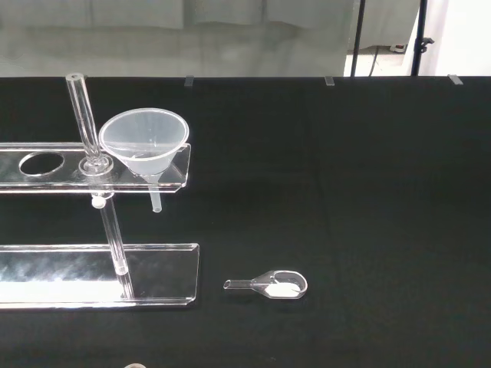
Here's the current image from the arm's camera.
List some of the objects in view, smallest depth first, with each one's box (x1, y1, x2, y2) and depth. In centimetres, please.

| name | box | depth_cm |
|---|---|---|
| clear acrylic funnel stand | [0, 74, 199, 309] | 50.9 |
| clear plastic funnel | [99, 108, 189, 212] | 51.8 |
| clear glass scoop | [223, 271, 308, 299] | 60.2 |

